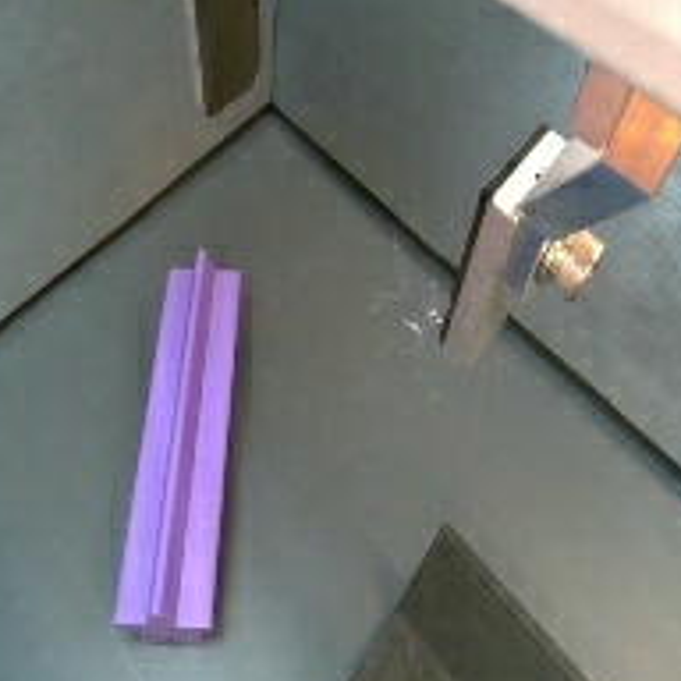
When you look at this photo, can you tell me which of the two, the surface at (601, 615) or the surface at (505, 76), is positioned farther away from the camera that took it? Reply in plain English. From the camera's viewpoint, the farther of the surface at (601, 615) and the surface at (505, 76) is the surface at (505, 76).
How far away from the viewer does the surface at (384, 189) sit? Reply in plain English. The distance from the camera to the surface at (384, 189) is 38.1cm.
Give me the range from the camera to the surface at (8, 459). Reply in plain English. The camera sees the surface at (8, 459) at a depth of 29.2cm.
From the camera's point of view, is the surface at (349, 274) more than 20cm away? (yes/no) yes
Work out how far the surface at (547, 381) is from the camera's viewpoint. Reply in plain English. The depth of the surface at (547, 381) is 33.8cm.
